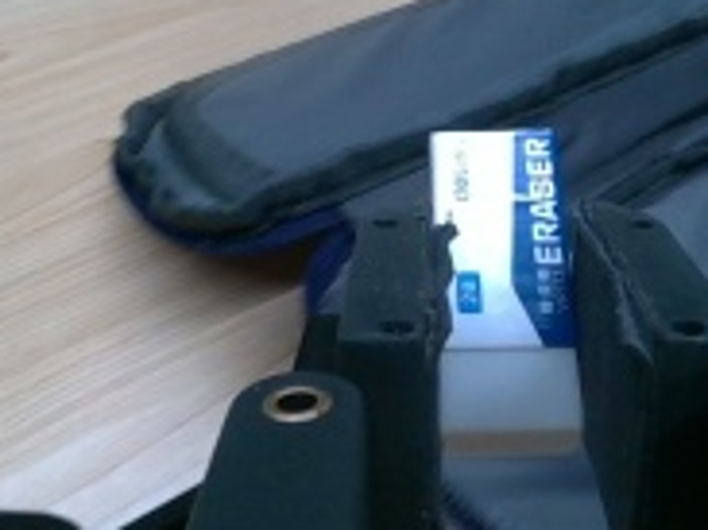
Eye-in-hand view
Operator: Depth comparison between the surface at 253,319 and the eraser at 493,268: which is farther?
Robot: It would be the surface at 253,319.
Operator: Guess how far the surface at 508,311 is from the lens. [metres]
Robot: The surface at 508,311 sits about 0.104 m away.
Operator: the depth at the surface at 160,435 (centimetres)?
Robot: 19.7 cm from the camera.
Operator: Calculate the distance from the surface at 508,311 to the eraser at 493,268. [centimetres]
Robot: About 0.8 cm apart.
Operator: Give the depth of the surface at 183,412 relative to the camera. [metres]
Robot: The surface at 183,412 sits about 0.200 m away.
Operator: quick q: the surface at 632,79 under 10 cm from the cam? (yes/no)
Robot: No.
